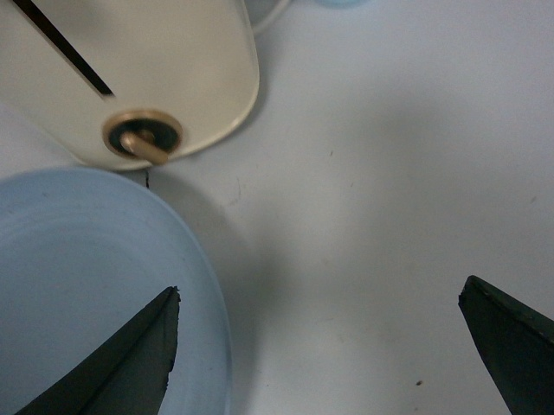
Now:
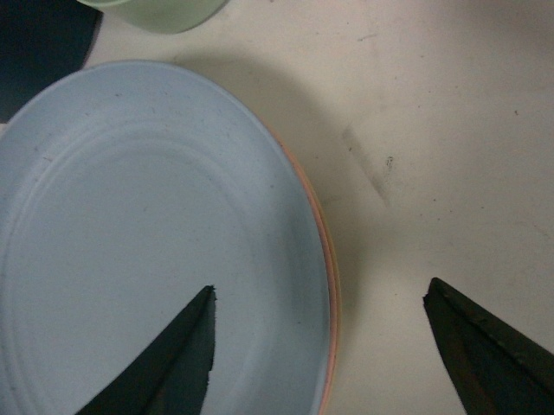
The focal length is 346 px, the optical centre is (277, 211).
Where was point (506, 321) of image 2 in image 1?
[0, 313]
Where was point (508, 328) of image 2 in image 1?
on the gripper
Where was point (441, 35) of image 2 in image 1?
[2, 149]
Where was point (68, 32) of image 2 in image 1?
out of view
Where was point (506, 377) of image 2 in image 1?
on the gripper
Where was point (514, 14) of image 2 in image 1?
[37, 138]
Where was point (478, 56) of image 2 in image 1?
[17, 160]
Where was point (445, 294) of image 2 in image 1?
on the gripper
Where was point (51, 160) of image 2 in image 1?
out of view
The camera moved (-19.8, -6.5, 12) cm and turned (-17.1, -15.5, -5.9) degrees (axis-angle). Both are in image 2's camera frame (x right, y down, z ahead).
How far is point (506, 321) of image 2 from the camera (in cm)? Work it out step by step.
Same point in image 1: (0, 313)
Lens distortion: small
Without the rotation = (0, 313) rotated by (17.1, 15.5, 5.9) degrees = (132, 180)
Parallax in x = 132 - 506 = -374 px
Pixels from centre = 132 - 277 = -145 px
Depth = (focal length * move right - pixels from centre * move ahead) / parallax = (346 * (-19.8) - (-145) * 12) / (-374) = (-6850.8 - (-1740)) / (-374) = -5110.8 / (-374) = 13.7 cm
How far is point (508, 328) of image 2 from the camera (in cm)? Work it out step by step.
Same point in image 1: it moves with the camera, so can't triangulate
Depth: about 7.7 cm
